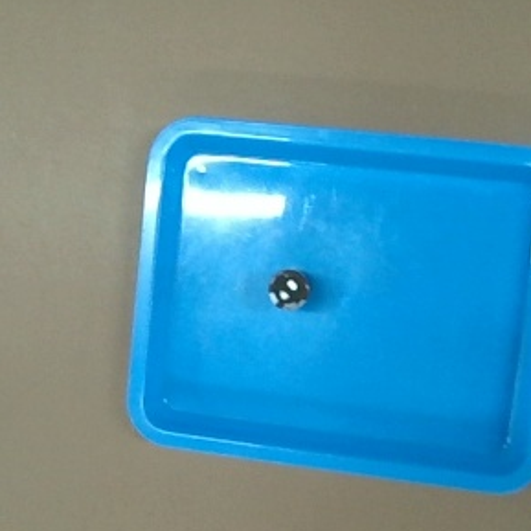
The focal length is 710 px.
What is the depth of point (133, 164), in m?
0.589
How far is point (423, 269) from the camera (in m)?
0.569
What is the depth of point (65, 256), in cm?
60.3
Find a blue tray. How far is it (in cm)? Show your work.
Pixel: (416, 366)
Edge pixels: (334, 469), (372, 133)
Size in pixels = √((372 - 334)² + (469 - 133)²) = 338 px
True size ≈ 26.2 cm
Depth = focal length × true size / size in pixels = 710 × 26.2 / 338 = 55.0 cm
